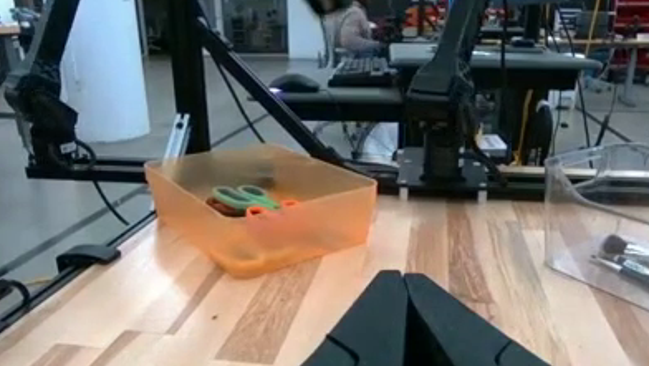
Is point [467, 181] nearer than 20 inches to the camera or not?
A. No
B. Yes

A

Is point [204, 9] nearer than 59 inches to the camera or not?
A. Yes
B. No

A

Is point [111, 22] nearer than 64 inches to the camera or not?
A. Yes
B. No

B

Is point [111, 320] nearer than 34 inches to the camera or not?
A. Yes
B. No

A

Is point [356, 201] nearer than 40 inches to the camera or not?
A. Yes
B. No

A

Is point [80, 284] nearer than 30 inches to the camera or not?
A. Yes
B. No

A

